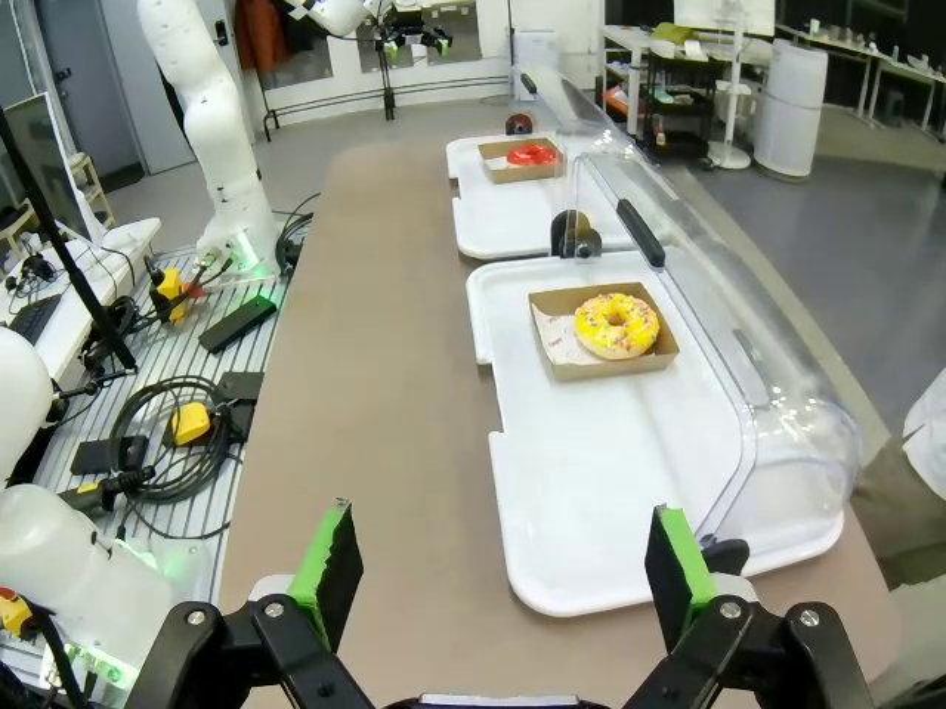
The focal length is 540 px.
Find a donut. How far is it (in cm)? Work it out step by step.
Pixel: (615, 325)
Endpoints: (575, 326), (658, 326)
Apparent span = 658 - 575 = 83 px
Physical span ≈ 9.2 cm
Distance from the camera = focal length × physical span / apparent span = 540 × 9.2 / 83 = 59.9 cm
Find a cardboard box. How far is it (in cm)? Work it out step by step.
Pixel: (556, 303)
Endpoints: (537, 338), (666, 323)
Apparent span = √((666 - 537)² + (338 - 323)²) = 130 px
Physical span ≈ 14.8 cm
Distance from the camera = focal length × physical span / apparent span = 540 × 14.8 / 130 = 61.5 cm
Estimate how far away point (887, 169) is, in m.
3.108
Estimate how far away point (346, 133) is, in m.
3.618
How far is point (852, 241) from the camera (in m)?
2.338
